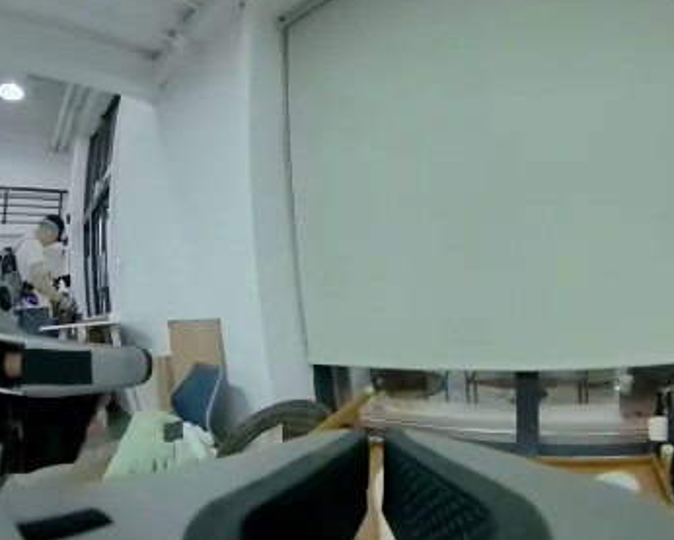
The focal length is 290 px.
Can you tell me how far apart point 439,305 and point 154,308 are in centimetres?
189.2

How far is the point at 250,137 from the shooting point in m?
1.253

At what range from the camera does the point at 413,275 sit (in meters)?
1.007

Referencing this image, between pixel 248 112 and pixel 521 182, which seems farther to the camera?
pixel 248 112

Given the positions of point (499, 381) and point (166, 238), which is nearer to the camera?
point (499, 381)

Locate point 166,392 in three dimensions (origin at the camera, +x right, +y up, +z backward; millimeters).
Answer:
(-1142, -788, -1743)

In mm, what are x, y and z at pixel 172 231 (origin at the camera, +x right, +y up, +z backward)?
(-1003, 241, -1701)

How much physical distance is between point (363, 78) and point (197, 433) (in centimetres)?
160.1

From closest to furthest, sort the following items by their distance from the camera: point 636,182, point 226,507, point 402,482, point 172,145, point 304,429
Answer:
point 226,507 → point 402,482 → point 636,182 → point 304,429 → point 172,145

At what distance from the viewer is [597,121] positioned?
63.7 centimetres

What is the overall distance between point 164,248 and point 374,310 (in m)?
1.445

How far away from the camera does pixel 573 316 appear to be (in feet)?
2.273

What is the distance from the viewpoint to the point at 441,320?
94.6cm

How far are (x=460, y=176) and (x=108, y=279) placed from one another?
3.423 metres

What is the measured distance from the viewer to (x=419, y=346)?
991mm

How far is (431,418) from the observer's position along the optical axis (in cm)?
122.7

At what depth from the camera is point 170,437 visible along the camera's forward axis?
101.1cm

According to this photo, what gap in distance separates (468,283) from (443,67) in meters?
0.808

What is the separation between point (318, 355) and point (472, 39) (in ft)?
4.664

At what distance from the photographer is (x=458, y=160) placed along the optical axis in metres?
0.909

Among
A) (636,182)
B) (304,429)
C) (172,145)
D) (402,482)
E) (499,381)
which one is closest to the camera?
(402,482)

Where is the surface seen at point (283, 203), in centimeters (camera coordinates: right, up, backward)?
(-24.9, 30.5, -134.4)
